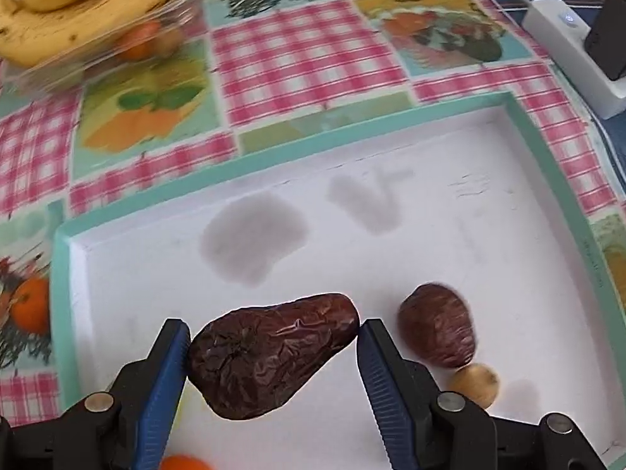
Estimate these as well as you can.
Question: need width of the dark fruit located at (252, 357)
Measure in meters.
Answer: 0.028

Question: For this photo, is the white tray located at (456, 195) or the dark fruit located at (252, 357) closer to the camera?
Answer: dark fruit

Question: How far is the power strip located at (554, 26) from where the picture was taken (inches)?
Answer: 8.5

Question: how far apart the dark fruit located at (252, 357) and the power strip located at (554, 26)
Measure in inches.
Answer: 12.8

